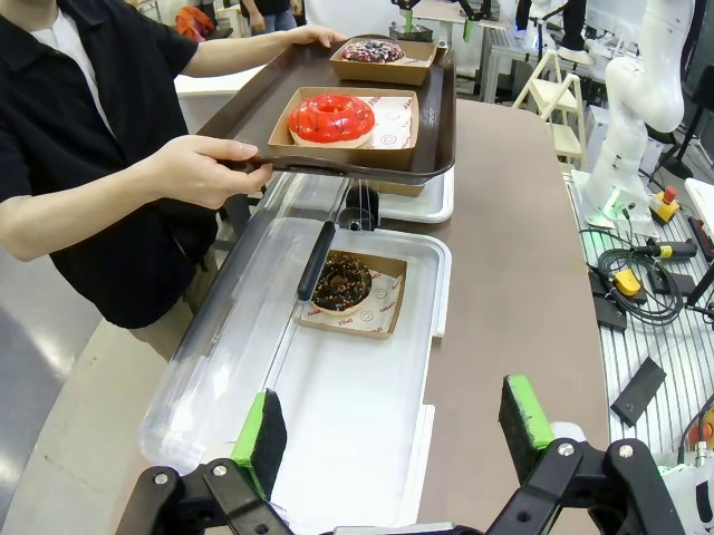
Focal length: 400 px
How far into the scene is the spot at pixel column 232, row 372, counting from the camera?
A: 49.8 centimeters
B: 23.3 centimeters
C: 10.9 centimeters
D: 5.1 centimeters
A: 49.8 centimeters

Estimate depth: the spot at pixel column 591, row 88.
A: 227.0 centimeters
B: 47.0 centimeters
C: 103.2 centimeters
A: 227.0 centimeters

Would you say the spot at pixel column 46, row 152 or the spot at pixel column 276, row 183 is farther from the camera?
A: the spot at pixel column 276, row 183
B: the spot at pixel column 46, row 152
A: the spot at pixel column 276, row 183

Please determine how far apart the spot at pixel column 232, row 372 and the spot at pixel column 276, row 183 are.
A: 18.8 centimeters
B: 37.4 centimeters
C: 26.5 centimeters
B: 37.4 centimeters

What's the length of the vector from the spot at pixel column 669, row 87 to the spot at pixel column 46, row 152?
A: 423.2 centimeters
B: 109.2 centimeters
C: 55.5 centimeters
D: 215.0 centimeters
B: 109.2 centimeters

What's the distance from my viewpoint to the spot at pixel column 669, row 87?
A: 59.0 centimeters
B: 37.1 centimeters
A: 59.0 centimeters

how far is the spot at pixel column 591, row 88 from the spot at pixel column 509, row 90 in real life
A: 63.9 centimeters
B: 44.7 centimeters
A: 63.9 centimeters

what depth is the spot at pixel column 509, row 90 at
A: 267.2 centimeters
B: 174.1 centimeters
A: 267.2 centimeters

